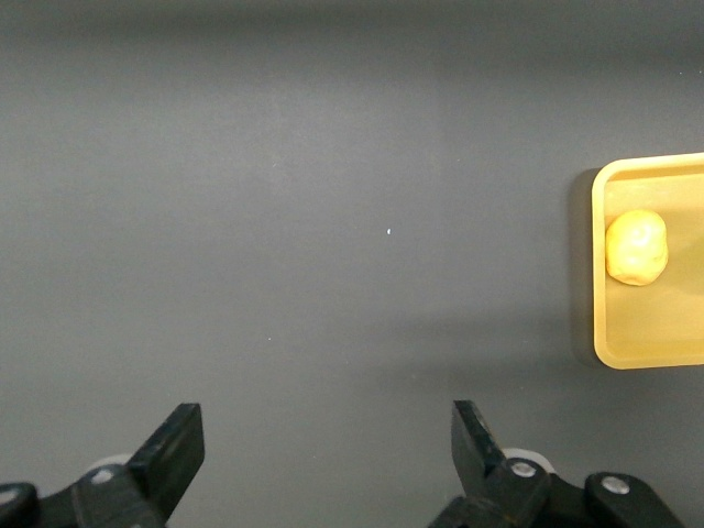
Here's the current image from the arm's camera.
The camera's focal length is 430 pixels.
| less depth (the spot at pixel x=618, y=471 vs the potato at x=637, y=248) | The potato at x=637, y=248 |
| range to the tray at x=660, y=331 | 55.3 cm |
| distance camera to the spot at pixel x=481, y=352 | 56.9 cm |
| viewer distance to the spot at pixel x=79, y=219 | 56.9 cm |
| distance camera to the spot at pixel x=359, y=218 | 55.5 cm |
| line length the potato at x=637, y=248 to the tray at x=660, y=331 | 13.8 cm |
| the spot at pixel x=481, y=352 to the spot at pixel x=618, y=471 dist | 25.6 cm |
